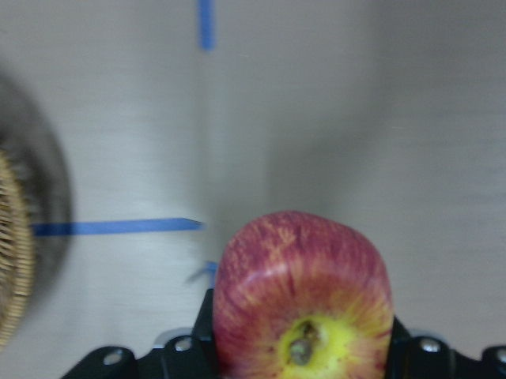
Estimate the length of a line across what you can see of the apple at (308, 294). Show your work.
Real size ≈ 5.9 cm
Edges: (214, 294), (390, 294)
Apparent size = 390 - 214 = 176 px
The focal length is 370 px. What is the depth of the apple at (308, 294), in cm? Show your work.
Distance from the camera = focal length × real size / apparent size = 370 × 5.9 / 176 = 12.4 cm
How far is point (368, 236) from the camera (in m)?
0.263
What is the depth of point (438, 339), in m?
0.111
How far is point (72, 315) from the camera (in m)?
0.280
